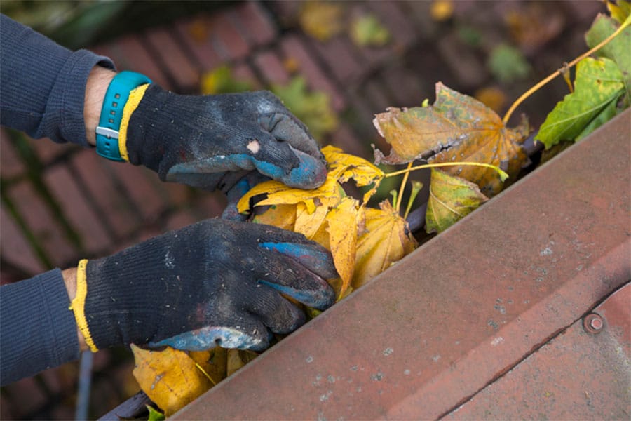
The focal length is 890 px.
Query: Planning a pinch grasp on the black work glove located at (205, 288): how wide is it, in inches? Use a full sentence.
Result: From the image, the width of the black work glove located at (205, 288) is estimated at 3.7 inches.
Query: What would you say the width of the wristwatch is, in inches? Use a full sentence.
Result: The real-world width of the wristwatch is close to 0.7 inches.
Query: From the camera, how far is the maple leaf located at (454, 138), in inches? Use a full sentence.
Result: From the viewpoint of this photo, the maple leaf located at (454, 138) is 28.8 inches away.
